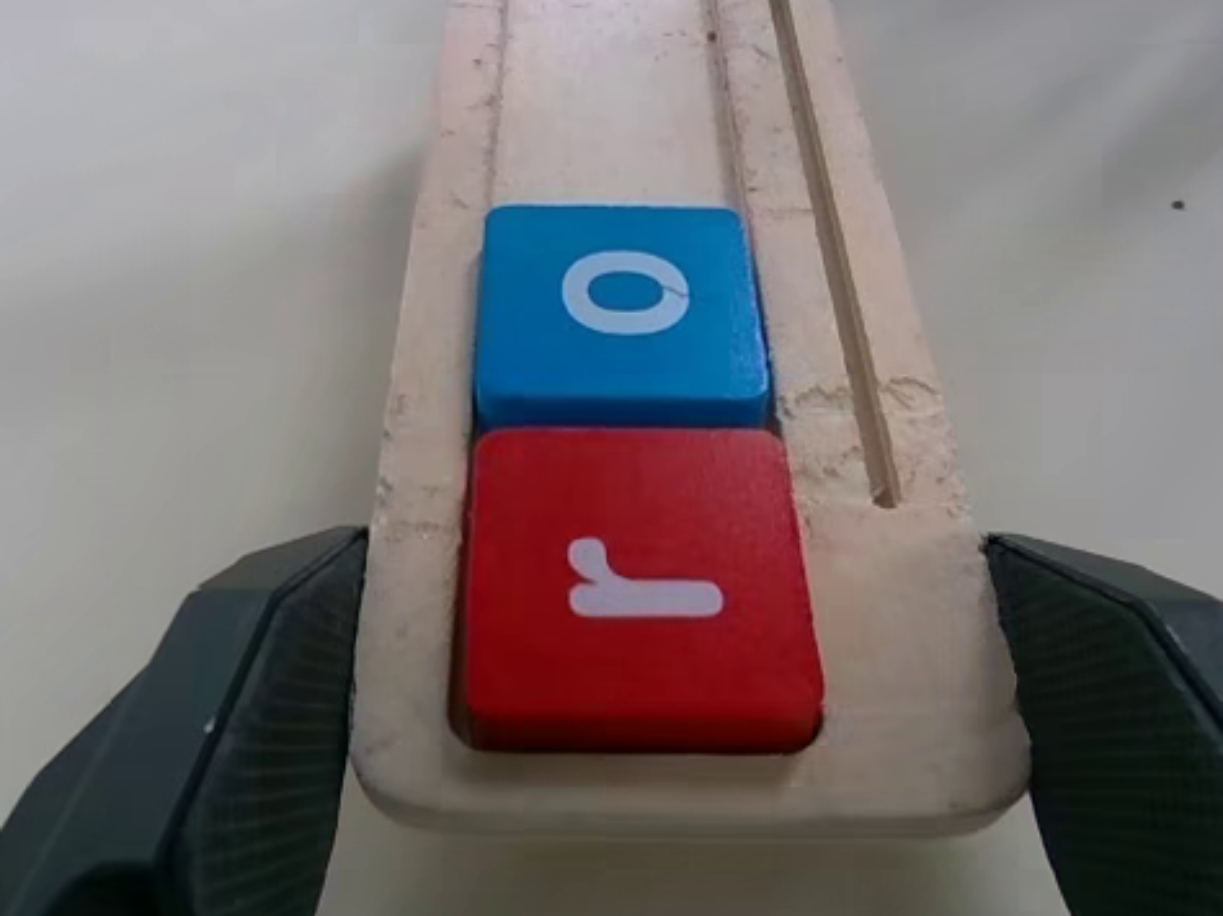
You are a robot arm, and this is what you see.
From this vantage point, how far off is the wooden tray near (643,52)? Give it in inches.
Approx. 5.8 inches

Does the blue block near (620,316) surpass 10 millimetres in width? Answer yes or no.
Yes

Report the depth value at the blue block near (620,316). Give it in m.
Approx. 0.106 metres

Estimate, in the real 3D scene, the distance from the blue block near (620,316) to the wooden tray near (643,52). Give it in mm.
Approx. 63 millimetres

